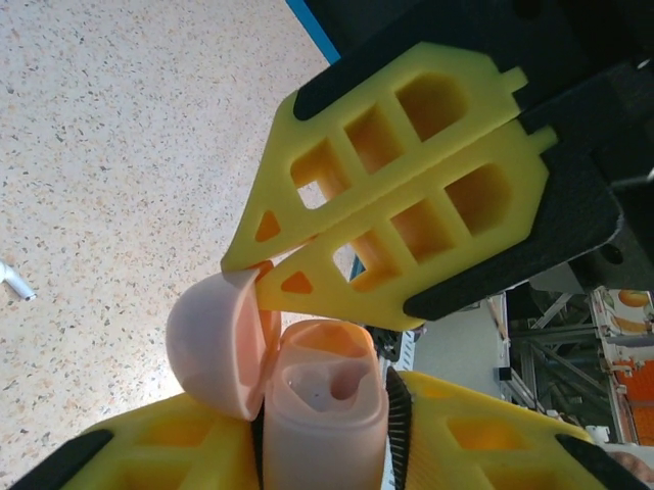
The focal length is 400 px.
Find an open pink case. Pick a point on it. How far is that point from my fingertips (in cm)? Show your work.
Where the fingertips would meet: at (332, 390), depth ≈ 9.3 cm
Open pink case: at (327, 408), depth ≈ 6.7 cm
Forward = object depth − fingertip depth = 6.7 − 9.3 = -2.6 cm
Right of the fingertips ≈ -0.1 cm
Down from the fingertips ≈ -0.6 cm
Straight-line distance = √(forward² + right² + down²) = √((-2.6)² + (-0.1)² + (-0.6)²) = 2.7 cm
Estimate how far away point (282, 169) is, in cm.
7.5
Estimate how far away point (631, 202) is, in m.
0.088
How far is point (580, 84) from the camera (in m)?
0.064
